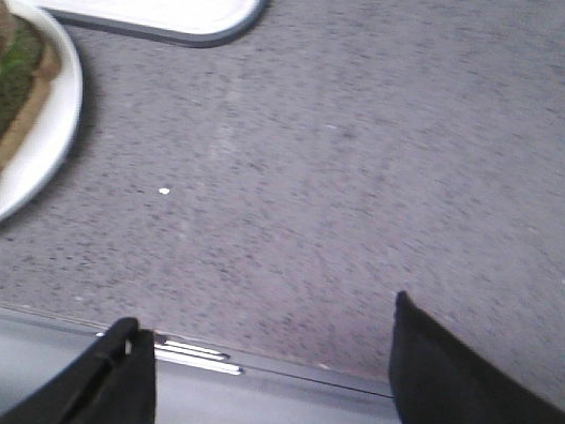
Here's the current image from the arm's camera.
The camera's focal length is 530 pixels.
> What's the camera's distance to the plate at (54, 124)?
33.0 cm
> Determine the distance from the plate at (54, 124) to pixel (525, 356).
30.7 cm
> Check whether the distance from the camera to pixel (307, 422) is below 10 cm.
No
